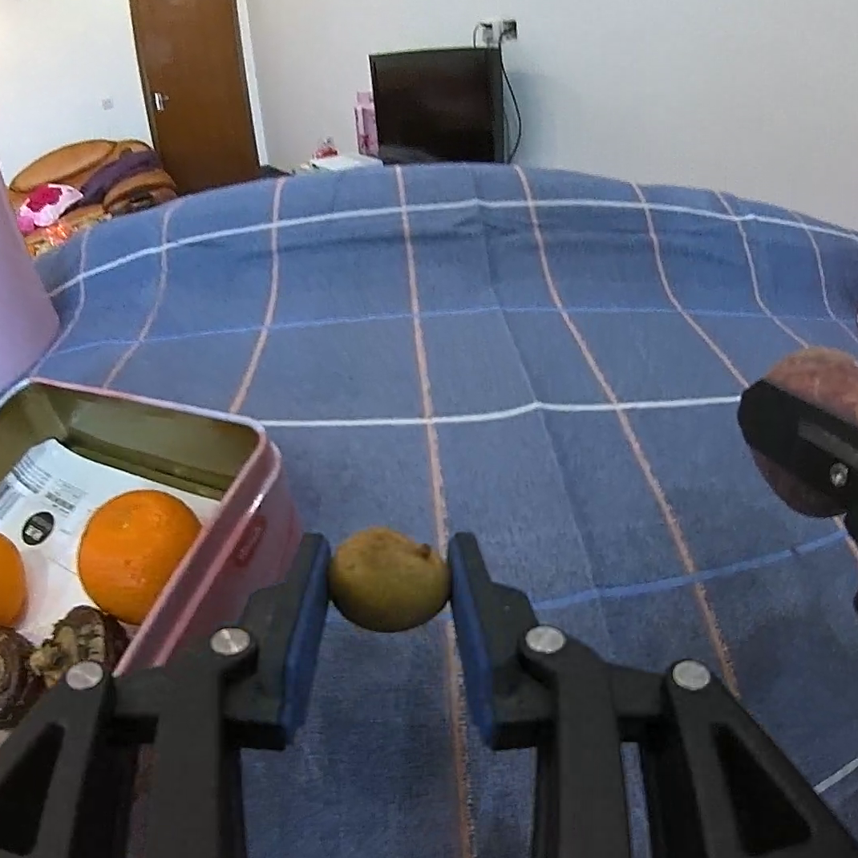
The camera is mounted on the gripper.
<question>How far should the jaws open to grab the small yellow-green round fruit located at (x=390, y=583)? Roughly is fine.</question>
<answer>About 0.03 m.</answer>
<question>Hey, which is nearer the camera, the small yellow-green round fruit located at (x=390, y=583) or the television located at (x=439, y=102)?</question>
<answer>The small yellow-green round fruit.</answer>
